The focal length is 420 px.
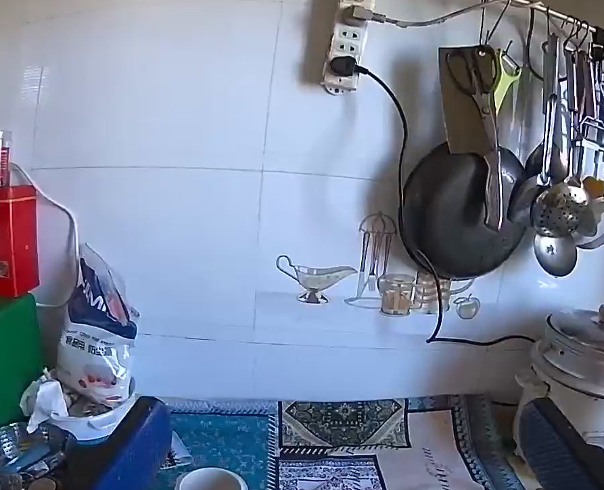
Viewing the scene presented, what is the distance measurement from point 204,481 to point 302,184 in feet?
1.53

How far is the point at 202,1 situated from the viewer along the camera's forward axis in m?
0.61

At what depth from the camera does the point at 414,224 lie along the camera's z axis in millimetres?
619

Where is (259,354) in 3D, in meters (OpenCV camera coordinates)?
(-0.077, 0.192, 0.716)

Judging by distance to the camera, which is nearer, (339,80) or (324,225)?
(339,80)

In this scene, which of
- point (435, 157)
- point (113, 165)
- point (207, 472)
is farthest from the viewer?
point (113, 165)

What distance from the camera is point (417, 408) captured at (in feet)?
2.39

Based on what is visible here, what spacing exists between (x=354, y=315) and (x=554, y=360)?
35.5cm

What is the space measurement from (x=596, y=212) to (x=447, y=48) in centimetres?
37.9

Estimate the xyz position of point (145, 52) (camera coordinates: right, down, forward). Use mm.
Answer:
(-270, -329, 619)

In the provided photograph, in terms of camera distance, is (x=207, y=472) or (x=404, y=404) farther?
(x=404, y=404)

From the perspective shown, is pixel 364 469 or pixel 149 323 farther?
pixel 149 323

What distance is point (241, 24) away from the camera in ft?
2.02

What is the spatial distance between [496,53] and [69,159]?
0.73 meters

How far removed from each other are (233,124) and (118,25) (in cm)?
29.3

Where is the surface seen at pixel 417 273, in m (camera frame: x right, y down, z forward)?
(0.199, 0.048, 0.697)

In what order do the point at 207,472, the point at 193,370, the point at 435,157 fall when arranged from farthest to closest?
the point at 193,370
the point at 435,157
the point at 207,472

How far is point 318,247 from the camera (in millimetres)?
686

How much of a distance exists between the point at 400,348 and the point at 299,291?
0.21 m

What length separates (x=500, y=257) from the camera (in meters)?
0.64

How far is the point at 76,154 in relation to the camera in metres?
0.65

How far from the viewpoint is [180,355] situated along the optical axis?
713 millimetres

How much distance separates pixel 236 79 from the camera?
63.3cm
